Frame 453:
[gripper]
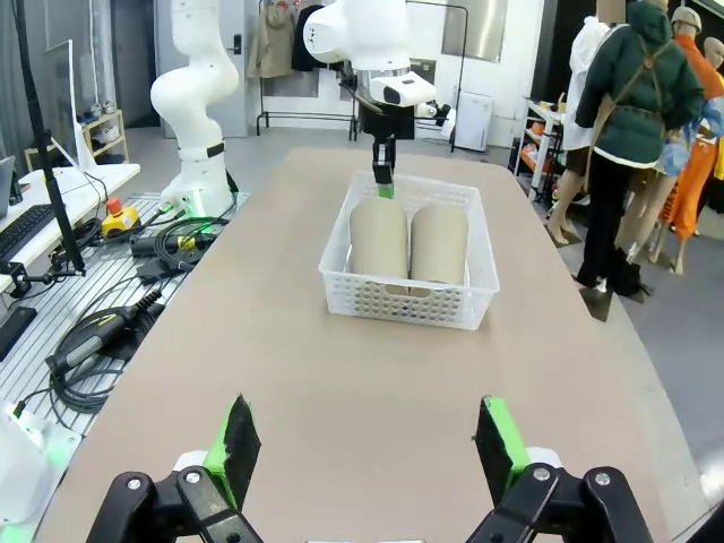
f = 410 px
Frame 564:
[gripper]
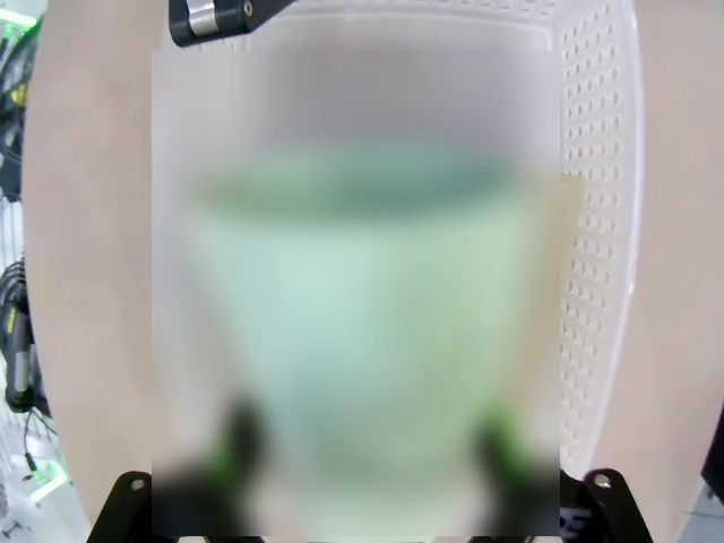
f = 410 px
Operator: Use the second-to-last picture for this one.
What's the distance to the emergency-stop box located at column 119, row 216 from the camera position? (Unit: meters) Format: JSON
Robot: {"value_m": 0.86}
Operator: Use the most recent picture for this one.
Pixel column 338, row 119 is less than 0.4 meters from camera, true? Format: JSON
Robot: {"value": true}
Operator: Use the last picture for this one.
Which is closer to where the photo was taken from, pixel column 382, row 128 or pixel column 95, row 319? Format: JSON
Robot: {"value": "pixel column 382, row 128"}
